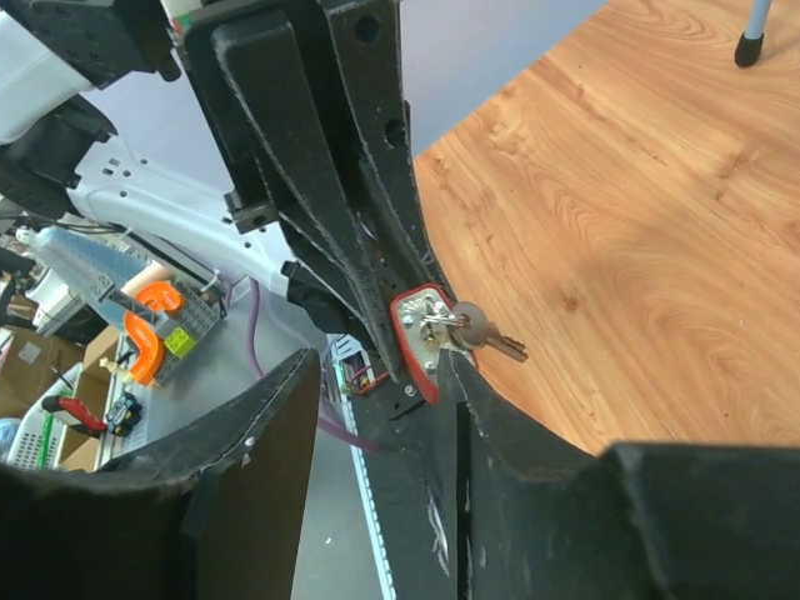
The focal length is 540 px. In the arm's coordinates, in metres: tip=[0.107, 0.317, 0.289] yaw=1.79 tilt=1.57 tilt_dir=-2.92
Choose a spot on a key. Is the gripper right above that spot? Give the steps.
Key: pixel (481, 334)
Going straight down, the gripper lands at: (648, 566)
Error right in the image ≈ 0.022 m (measured in the arm's xy plane; from this camera angle, the point appears left of the landing spot)
Error up in the image ≈ 0.013 m
Image right, in the arm's axes = (cos(yaw), sin(yaw)) = (cos(1.79), sin(1.79)) = (-0.217, 0.976)
Image up, in the arm's axes = (-sin(yaw), cos(yaw)) = (-0.976, -0.217)
Move = error right × image right + error up × image up = 0.022 × (-0.217, 0.976) + 0.013 × (-0.976, -0.217) = (-0.017, 0.019) m
Target = tip + move = (0.107, 0.317) + (-0.017, 0.019) = (0.090, 0.336) m
Length of the move = √((-0.017)² + 0.019²) = 0.025 m
Lined up (within 0.02 m)? 0.025 ≥ 0.02, so no
